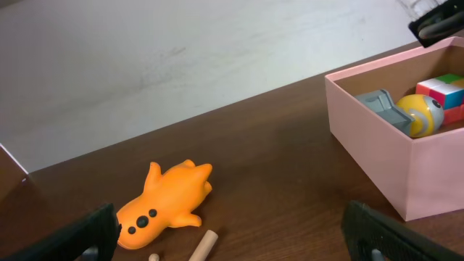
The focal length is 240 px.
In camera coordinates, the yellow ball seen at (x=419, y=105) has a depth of 30.4 centimeters.
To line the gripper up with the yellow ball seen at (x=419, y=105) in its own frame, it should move 24.4 centimeters to the right and 3.2 centimeters down.
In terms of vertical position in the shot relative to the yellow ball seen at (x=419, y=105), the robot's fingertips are further down.
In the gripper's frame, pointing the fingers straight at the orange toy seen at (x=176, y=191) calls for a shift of 7.4 centimeters to the left and 13.5 centimeters down.
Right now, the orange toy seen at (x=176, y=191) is 23.1 centimeters from the gripper tips.
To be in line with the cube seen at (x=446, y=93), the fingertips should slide 28.6 centimeters to the right.
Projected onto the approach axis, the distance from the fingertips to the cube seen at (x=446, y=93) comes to 23.1 centimeters.
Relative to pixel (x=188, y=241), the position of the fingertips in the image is higher.
